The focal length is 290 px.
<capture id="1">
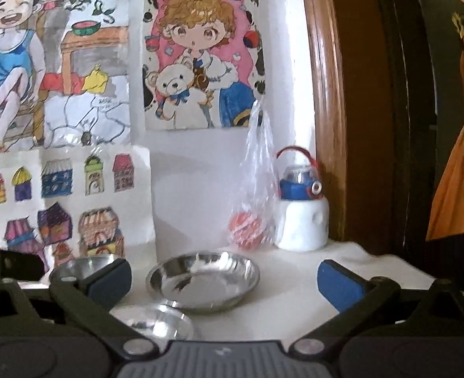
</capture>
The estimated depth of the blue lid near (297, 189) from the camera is 52.0 cm.
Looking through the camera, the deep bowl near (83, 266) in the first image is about 40.2 cm away.
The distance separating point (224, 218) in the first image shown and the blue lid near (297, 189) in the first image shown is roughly 16.6 cm.
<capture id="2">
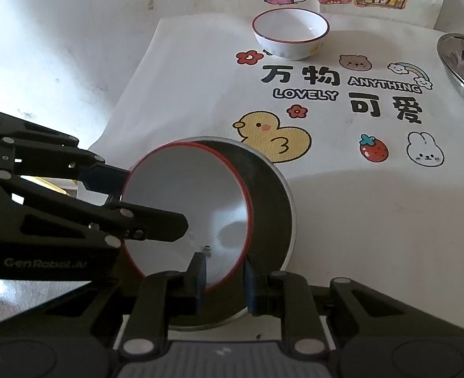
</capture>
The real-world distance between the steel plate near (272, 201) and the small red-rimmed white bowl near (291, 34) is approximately 26.9 cm.
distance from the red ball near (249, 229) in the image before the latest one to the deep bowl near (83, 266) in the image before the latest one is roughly 30.0 cm
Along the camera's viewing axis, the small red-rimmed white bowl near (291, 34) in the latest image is 32.8 cm out.
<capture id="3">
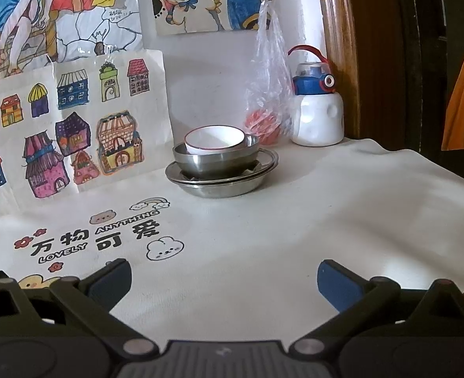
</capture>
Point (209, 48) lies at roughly 51.3 cm from the camera.
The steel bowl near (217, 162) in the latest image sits 38.0 cm from the camera.
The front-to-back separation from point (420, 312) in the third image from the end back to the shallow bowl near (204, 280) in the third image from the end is 36.9 cm.
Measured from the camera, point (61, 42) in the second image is 48.0 cm away.
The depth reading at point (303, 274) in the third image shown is 23.8 cm.
